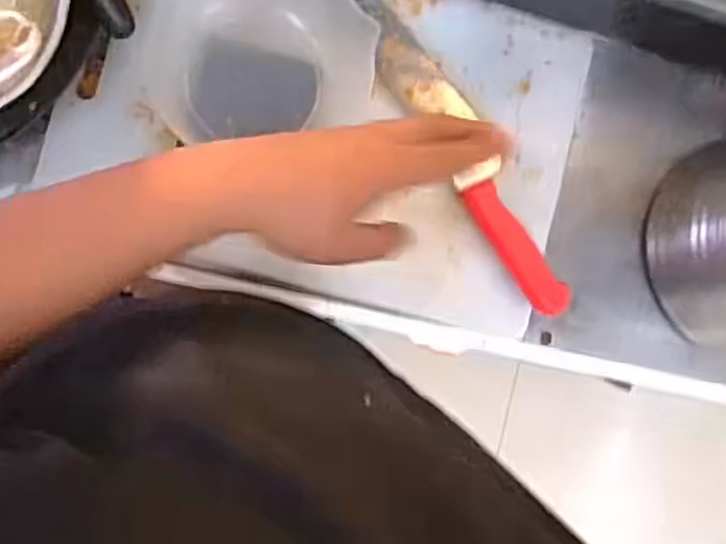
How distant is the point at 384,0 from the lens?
682mm

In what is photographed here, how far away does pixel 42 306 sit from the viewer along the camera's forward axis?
1.169 feet

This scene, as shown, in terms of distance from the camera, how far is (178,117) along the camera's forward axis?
1.961ft

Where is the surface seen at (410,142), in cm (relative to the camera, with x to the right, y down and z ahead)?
(2.2, -7.2, 43.3)

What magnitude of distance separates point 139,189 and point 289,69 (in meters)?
0.288

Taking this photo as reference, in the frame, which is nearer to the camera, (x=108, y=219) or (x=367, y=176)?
(x=108, y=219)

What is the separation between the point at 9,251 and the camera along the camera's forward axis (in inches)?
13.66

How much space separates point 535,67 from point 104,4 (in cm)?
37.8

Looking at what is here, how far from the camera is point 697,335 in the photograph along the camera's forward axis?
0.719 metres

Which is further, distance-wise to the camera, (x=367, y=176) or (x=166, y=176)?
(x=367, y=176)

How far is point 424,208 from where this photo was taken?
0.669 meters

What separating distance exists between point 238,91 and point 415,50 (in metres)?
0.162

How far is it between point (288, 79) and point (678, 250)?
0.358m

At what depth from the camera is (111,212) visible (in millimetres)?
372

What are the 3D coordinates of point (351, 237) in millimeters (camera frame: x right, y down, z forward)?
(-10, -20, 436)

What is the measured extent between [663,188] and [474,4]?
238 millimetres

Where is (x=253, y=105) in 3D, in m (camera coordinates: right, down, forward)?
(-0.094, -0.136, 0.619)

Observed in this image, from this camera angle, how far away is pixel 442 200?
66.9cm

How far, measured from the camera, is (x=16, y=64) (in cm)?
48.8

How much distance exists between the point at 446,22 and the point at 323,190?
343mm
